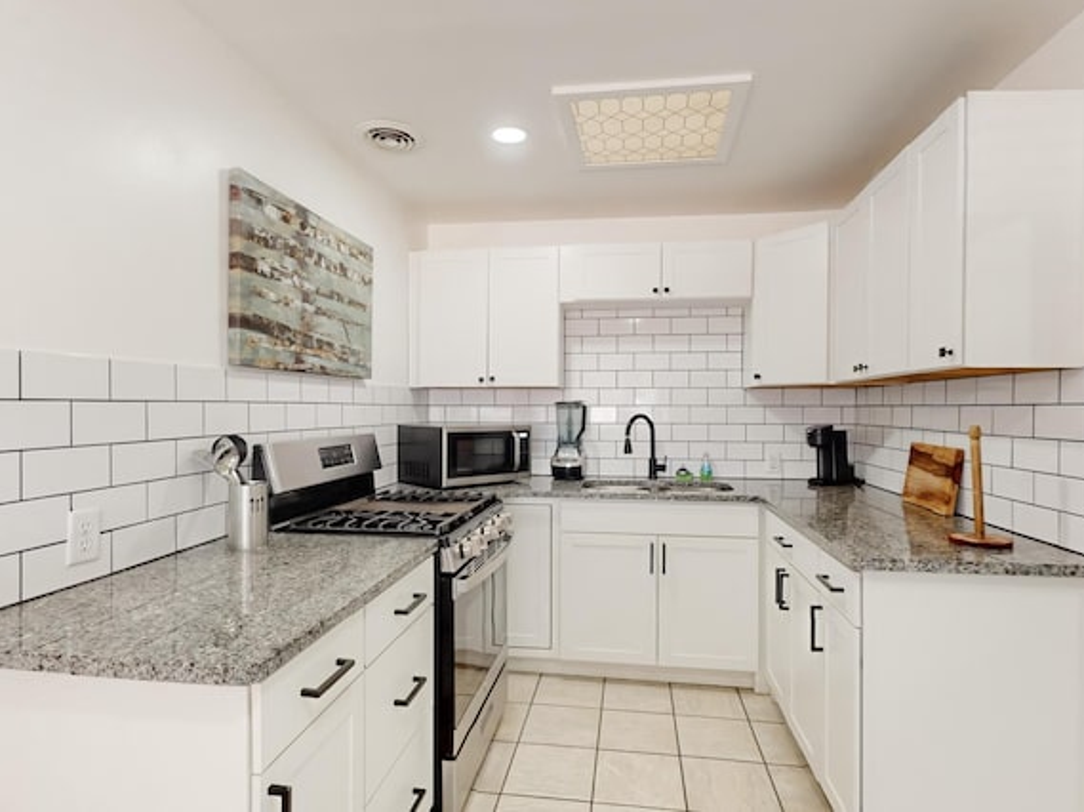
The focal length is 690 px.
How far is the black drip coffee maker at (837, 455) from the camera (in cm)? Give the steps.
Endpoints: (831, 424), (831, 486)
Real size ≈ 30.4 cm
Size in the image = 486 - 424 = 62 px
Distance = focal length × real size / size in the image = 690 × 30.4 / 62 = 338.3 cm
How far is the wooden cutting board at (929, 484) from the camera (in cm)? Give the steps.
Endpoints: (939, 444), (929, 511)
Real size ≈ 25.0 cm
Size in the image = √((939 - 929)² + (511 - 444)²) = 68 px
Distance = focal length × real size / size in the image = 690 × 25.0 / 68 = 253.7 cm
